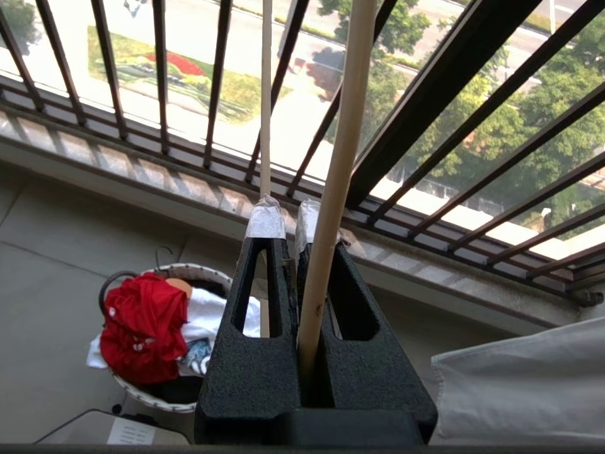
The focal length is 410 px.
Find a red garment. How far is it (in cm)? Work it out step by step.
Pixel: (144, 304)
Endpoints: (143, 275), (143, 384)
Size in the image = 384 - 275 = 109 px
Physical size ≈ 24.6 cm
Distance from the camera = focal length · physical size / size in the image = 410 · 24.6 / 109 = 92.5 cm
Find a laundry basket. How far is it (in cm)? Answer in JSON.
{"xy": [198, 275], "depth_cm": 105.6}
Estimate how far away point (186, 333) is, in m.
0.961
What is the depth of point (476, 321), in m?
1.415
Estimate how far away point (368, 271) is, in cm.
126.9
